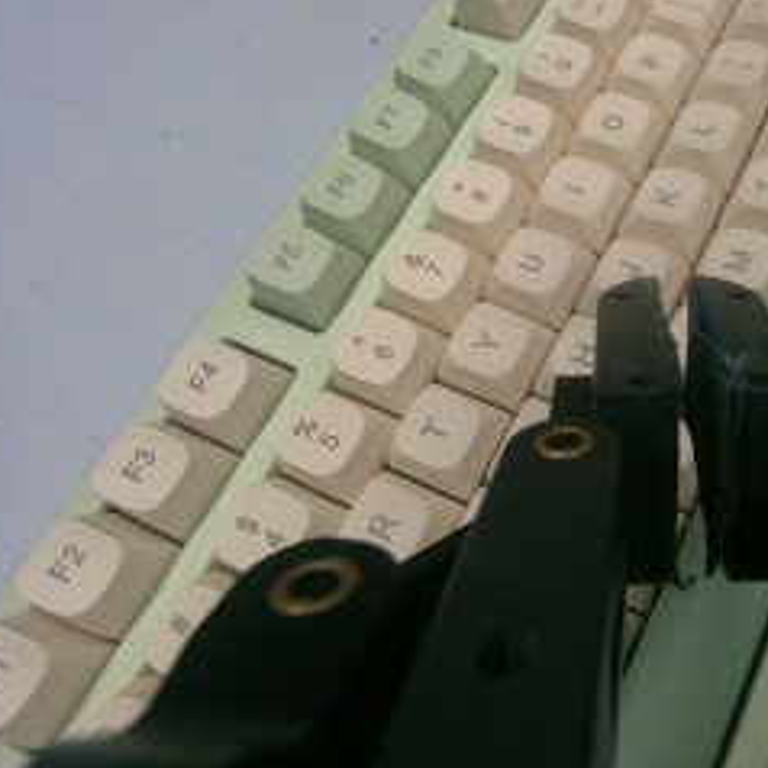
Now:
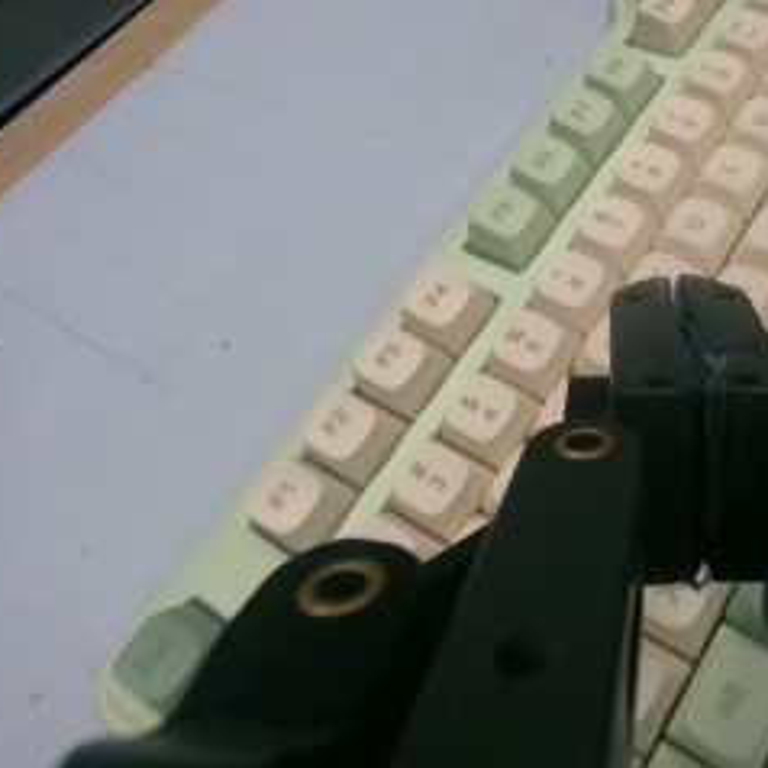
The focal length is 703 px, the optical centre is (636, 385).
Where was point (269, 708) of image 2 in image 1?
on the gripper
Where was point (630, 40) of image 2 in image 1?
[455, 20]
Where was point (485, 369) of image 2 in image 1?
[268, 475]
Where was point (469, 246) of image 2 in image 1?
[255, 302]
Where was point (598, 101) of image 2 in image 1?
[410, 105]
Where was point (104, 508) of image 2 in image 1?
out of view
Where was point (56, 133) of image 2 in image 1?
out of view
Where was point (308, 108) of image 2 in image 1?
[86, 105]
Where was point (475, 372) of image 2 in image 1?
[259, 477]
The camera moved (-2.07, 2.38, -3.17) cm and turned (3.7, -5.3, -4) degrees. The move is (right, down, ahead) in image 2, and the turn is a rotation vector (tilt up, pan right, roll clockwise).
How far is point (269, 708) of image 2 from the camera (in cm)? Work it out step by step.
Match in image 1: it moves with the camera, so can't triangulate
Depth ≈ 5.0 cm
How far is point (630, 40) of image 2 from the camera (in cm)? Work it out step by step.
Match in image 1: (455, 20)
Lens distortion: small
Without the rotation = (455, 20) rotated by (-3.7, 5.3, 4) degrees = (550, 73)
Disparity in x = 550 - 630 = -80 px
Pixels from centre = 550 - 636 = -86 px
Depth = (focal length * move right - pixels from centre * move ahead) / disparity = (703 * (-2.07) - (-86) * (-3.17)) / (-80) = (-1455.21 - 272.62) / (-80) = -1727.83 / (-80) = 21.6 cm
